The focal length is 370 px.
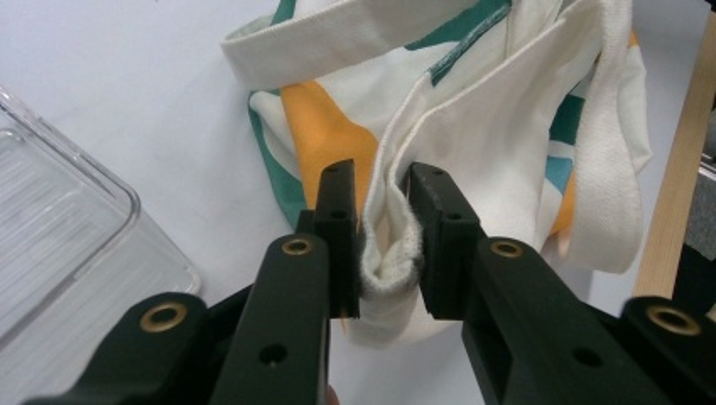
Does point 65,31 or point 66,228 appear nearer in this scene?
point 66,228

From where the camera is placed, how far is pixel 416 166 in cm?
11.4

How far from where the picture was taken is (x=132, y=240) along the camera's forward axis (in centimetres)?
18.3

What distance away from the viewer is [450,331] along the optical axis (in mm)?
180

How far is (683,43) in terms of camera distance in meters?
0.334

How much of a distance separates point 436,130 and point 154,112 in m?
0.185

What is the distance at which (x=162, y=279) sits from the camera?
175mm

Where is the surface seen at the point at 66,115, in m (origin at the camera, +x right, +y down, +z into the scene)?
(-0.172, -0.052, 0.214)

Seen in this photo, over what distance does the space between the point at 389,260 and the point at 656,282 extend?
21.9 centimetres

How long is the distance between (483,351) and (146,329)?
0.061 meters

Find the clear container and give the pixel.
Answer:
[58,220]

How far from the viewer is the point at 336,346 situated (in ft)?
0.559

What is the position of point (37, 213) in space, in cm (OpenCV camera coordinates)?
(-16.1, 0.5, 18.3)

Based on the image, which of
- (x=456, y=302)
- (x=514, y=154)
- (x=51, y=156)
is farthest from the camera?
(x=51, y=156)

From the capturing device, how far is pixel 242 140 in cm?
22.1

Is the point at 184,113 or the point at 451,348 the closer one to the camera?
the point at 451,348

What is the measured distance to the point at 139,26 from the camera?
258mm

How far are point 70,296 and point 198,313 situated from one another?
0.497 ft
